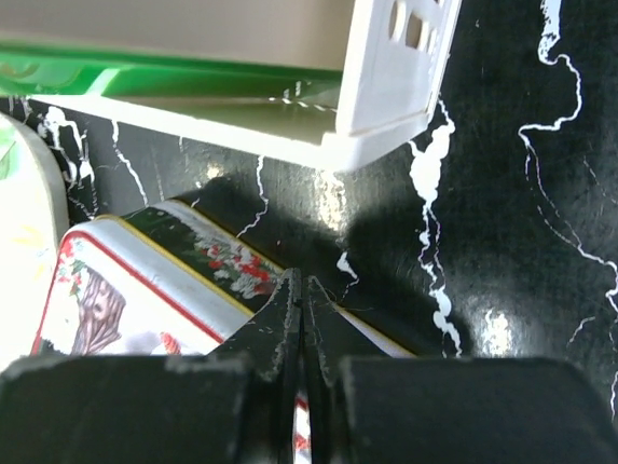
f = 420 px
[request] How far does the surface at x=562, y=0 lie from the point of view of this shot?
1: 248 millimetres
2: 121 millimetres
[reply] 2
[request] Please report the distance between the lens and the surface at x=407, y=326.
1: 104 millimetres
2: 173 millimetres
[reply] 2
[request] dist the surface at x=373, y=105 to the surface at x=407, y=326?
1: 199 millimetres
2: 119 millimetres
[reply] 2
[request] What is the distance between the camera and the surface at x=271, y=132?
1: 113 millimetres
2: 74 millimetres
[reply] 2
